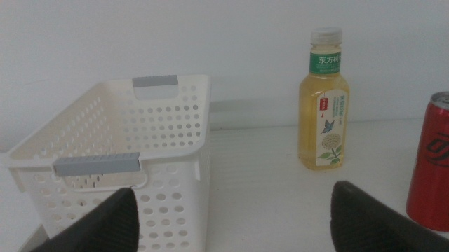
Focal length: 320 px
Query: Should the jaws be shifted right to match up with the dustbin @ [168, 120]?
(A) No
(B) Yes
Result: A
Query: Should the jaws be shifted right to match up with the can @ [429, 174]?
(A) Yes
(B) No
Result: A
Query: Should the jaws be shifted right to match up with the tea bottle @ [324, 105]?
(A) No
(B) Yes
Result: B
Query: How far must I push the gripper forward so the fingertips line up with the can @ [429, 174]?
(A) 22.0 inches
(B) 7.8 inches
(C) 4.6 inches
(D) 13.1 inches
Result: B
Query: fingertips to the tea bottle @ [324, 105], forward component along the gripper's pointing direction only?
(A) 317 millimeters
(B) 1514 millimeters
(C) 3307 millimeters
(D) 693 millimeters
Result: A
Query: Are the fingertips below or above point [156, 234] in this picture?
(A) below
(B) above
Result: B
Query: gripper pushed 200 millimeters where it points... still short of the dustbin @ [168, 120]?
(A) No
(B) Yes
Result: B
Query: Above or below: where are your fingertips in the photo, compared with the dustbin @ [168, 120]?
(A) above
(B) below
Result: B
